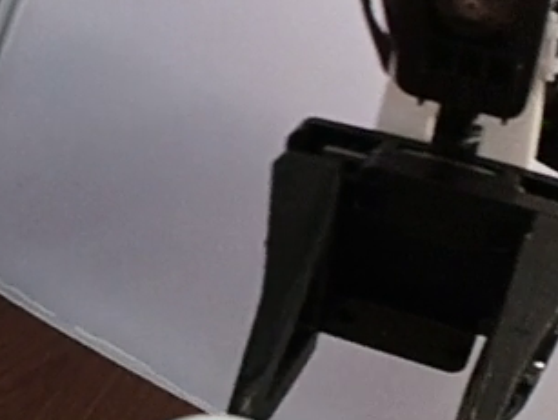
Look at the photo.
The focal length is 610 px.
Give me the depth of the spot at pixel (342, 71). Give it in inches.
Roughly 25.1 inches.
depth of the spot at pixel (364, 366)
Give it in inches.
Roughly 28.1 inches.
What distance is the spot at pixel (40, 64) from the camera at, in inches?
Roughly 26.8 inches.
